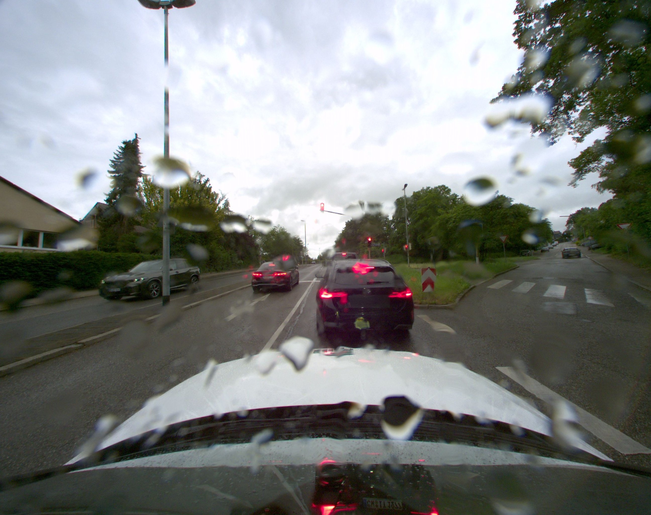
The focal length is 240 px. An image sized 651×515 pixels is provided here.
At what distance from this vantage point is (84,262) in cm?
1423

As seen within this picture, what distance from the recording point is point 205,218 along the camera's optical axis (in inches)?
1050

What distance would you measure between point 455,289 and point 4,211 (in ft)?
96.1

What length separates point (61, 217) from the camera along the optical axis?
20190mm

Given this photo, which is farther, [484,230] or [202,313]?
[484,230]

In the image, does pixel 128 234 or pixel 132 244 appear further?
pixel 128 234

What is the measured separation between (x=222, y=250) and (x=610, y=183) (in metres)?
56.6

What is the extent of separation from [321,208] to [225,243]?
23.1m

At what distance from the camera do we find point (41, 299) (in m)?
11.5

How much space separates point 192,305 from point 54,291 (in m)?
10.9

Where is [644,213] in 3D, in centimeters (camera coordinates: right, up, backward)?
(1575, 211, -1221)

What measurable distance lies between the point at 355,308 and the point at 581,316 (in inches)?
222

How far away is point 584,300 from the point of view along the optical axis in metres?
7.27

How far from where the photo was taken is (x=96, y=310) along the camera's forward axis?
27.6 feet

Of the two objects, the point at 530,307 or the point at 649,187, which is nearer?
the point at 530,307

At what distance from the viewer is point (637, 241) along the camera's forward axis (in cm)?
1627

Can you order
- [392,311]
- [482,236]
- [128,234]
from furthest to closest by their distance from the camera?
[128,234], [482,236], [392,311]

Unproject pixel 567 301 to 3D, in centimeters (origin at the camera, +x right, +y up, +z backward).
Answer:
(705, -134, -724)

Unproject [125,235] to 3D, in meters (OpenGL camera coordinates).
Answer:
(-19.46, 1.94, -23.17)

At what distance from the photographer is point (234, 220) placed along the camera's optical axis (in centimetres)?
3788

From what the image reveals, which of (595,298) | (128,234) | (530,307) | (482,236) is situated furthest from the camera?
(128,234)

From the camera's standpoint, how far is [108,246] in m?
24.0

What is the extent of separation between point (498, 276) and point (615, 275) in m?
5.29
